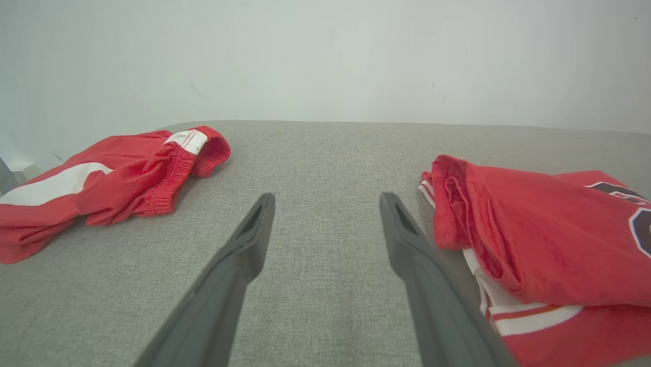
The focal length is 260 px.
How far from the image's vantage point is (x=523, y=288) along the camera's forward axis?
0.499 feet

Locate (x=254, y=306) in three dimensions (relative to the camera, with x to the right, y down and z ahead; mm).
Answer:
(-52, 89, 182)

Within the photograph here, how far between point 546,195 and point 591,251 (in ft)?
0.190

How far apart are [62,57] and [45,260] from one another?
0.634 m

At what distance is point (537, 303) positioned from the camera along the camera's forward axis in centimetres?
16.4

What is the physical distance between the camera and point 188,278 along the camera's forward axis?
0.198 metres

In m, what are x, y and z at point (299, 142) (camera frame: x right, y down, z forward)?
(-0.040, -0.061, 0.384)

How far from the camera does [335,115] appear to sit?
2.096 ft

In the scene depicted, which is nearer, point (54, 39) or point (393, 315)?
point (393, 315)

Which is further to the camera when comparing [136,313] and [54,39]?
[54,39]

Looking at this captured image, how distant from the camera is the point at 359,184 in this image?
0.288 m

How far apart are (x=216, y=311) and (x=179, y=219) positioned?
218mm

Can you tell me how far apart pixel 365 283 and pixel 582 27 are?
2.450 ft

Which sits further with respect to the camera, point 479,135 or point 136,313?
point 479,135

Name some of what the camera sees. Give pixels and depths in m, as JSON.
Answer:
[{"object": "folded garment", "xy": [547, 246], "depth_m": 0.182}, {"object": "shorts", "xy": [106, 188], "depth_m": 0.223}]

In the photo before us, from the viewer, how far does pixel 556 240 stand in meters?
0.184

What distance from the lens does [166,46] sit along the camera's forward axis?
1.866 feet

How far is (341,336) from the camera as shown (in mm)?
167
